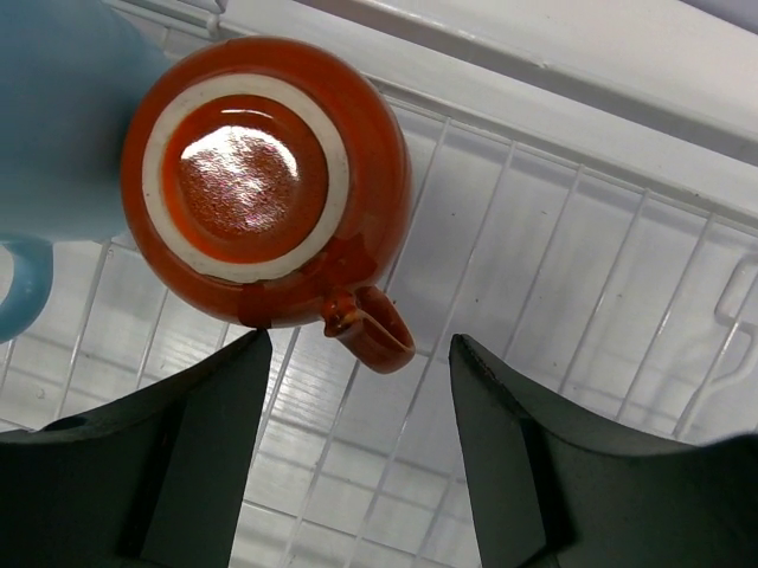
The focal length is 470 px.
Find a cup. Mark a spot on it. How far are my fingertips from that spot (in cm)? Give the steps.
Where the fingertips would meet: at (358, 342), depth: about 14.9 cm
Cup: at (267, 165), depth: about 10.6 cm
Ahead = object depth - fingertip depth = 10.6 - 14.9 = -4.3 cm
Right of the fingertips: about -1.9 cm
Down from the fingertips: about -4.6 cm
Straight-line distance = sqrt(ahead^2 + right^2 + down^2) = sqrt((-4.3)^2 + (-1.9)^2 + (-4.6)^2) = 6.6 cm
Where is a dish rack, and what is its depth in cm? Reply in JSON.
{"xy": [596, 272], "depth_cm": 21.8}
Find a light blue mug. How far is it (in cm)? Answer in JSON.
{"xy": [79, 68], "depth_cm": 11.6}
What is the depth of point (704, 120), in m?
0.206
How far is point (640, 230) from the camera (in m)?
0.214
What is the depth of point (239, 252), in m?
0.109
